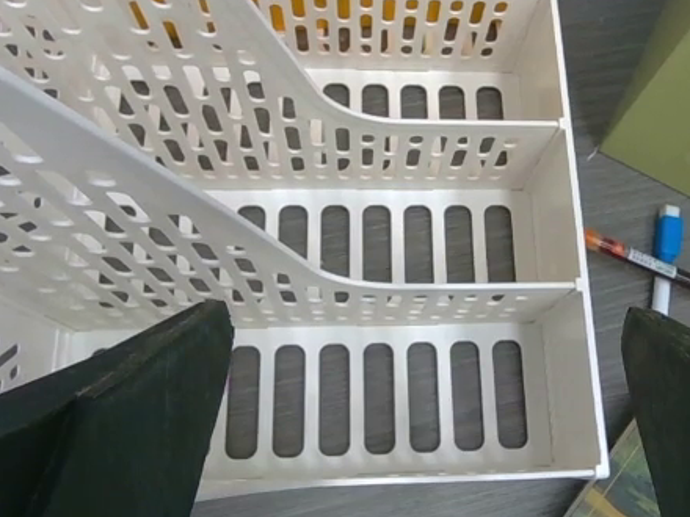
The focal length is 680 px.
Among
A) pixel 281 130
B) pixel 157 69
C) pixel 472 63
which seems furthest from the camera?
pixel 472 63

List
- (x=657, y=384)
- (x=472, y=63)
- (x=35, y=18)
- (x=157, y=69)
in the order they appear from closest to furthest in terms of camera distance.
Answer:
(x=657, y=384), (x=35, y=18), (x=157, y=69), (x=472, y=63)

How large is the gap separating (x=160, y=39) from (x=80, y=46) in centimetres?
3.5

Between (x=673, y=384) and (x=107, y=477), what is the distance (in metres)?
0.092

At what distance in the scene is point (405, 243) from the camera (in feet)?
1.291

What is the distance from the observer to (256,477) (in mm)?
355

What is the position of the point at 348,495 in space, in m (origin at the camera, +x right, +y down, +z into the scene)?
(0.003, 0.122, 0.355)

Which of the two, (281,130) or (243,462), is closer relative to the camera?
(281,130)

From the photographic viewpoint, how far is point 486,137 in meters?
0.339

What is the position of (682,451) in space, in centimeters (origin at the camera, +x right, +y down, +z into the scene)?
(5.7, 3.3, 10.9)

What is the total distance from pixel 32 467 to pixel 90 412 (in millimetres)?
12

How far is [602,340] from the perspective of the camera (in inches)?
14.74

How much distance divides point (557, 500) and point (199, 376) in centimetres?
27.7

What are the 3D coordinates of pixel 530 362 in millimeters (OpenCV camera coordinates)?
(104, 58, 371)

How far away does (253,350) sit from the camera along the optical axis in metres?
0.377

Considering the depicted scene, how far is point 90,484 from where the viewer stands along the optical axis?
96 mm

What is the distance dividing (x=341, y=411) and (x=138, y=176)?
0.208 metres

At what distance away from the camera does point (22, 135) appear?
177mm

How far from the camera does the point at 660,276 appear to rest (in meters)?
0.370

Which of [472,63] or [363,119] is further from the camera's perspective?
[472,63]

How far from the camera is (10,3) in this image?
10.72 inches

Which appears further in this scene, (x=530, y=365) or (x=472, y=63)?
(x=472, y=63)
